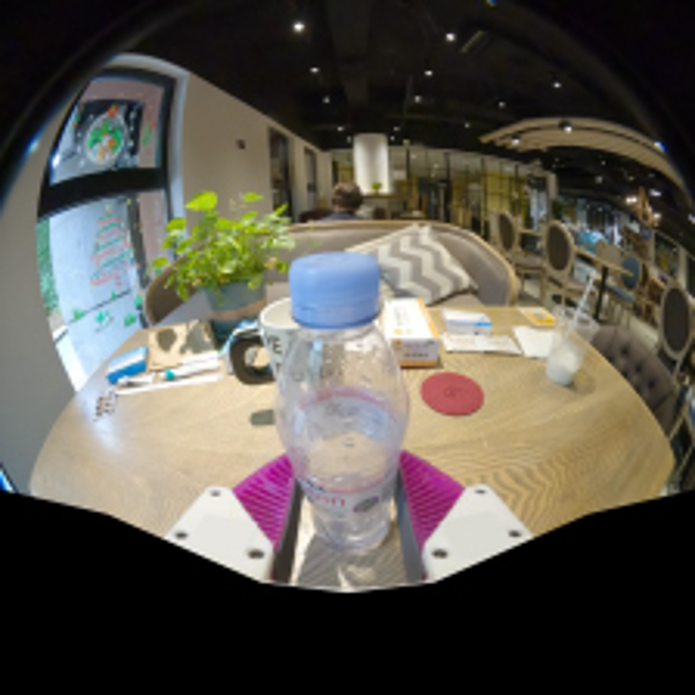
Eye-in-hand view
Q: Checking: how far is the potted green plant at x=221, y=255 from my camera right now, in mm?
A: It's roughly 420 mm from the lens.
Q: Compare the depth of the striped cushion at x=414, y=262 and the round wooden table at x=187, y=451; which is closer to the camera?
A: It looks like the round wooden table is nearer.
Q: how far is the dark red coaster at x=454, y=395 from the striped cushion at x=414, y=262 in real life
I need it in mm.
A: Straight line: 974 mm.
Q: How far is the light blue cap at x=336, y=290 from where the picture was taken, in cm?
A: I'd say 7.4 cm.
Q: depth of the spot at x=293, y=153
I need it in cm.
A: Approximately 371.5 cm.
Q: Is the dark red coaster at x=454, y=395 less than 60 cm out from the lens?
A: Yes
